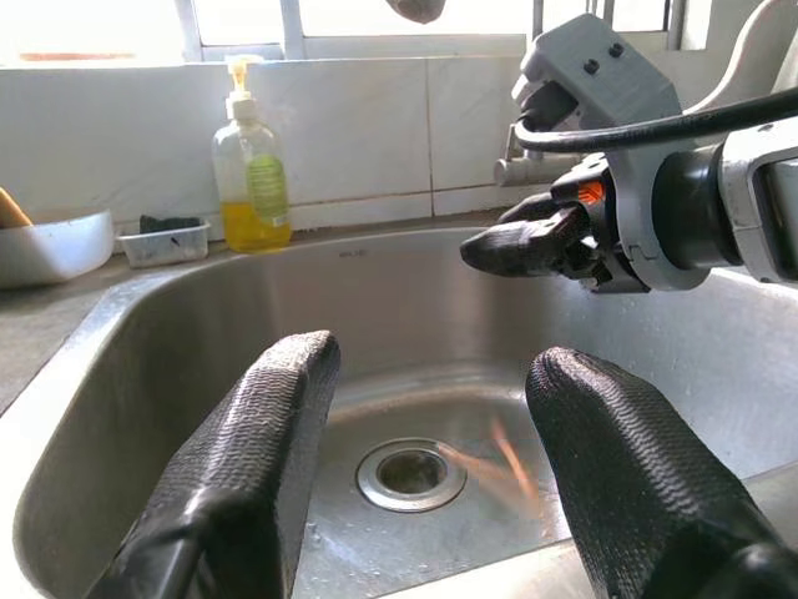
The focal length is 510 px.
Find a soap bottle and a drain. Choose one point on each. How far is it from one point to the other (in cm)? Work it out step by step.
Soap bottle: pixel (247, 156), depth ≈ 47.9 cm
Drain: pixel (405, 474), depth ≈ 47.7 cm
Gap across the image ≈ 33.4 cm
Depth gap = 47.9 - 47.7 = 0.2 cm
Distance = √(gap across the image² + depth gap²) = √(33.4² + 0.2²) = 33.4 cm
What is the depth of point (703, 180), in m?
0.172
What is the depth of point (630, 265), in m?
0.204
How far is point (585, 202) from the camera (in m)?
0.208
